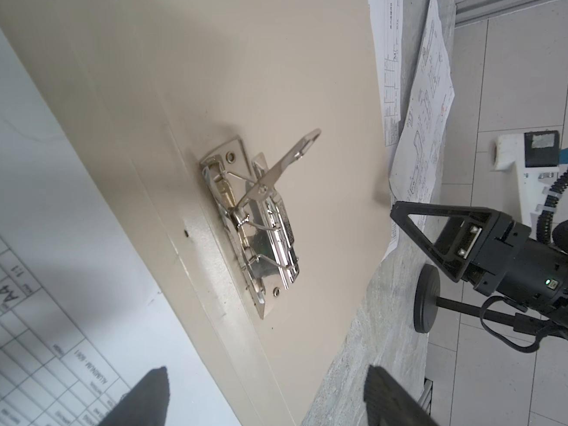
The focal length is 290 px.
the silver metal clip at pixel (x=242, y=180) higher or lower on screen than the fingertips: Higher
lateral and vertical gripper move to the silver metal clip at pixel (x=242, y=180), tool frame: Left 1.2 cm; up 3.2 cm
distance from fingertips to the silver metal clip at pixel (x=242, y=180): 9.6 cm
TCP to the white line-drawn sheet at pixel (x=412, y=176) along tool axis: 33.3 cm
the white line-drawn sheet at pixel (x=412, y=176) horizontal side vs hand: Right
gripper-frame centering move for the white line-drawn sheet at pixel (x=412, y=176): Right 21.4 cm; down 5.3 cm
